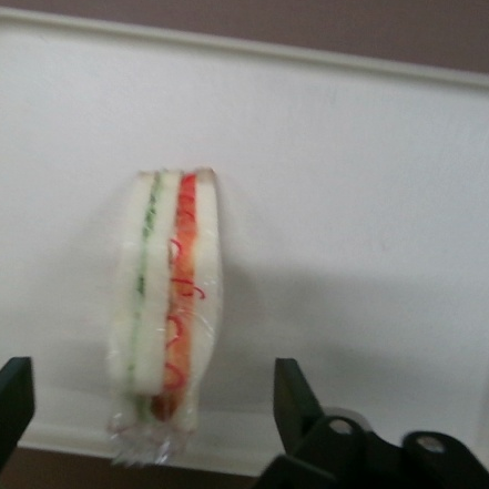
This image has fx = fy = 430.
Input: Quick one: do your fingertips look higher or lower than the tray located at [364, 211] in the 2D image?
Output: lower
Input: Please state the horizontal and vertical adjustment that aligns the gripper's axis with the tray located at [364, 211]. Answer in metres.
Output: right: 0.122 and up: 0.045
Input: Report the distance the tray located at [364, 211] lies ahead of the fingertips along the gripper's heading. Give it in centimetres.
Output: 11.2
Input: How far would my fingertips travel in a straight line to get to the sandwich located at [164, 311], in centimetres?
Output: 4.4
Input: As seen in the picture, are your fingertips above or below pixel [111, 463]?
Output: above
